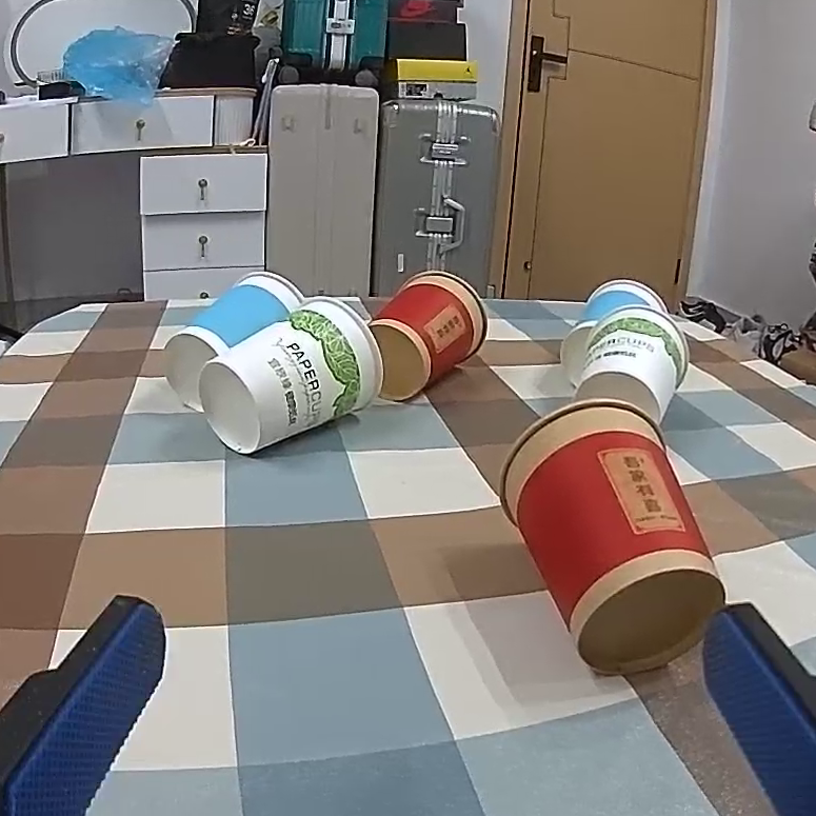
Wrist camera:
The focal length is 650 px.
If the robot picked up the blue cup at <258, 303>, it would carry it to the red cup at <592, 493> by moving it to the right in the frame.
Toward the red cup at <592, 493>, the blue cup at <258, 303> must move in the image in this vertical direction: down.
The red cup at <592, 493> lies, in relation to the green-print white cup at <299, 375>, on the right side of it in the image.
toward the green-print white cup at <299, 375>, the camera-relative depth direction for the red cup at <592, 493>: farther
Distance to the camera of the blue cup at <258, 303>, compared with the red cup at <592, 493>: farther.
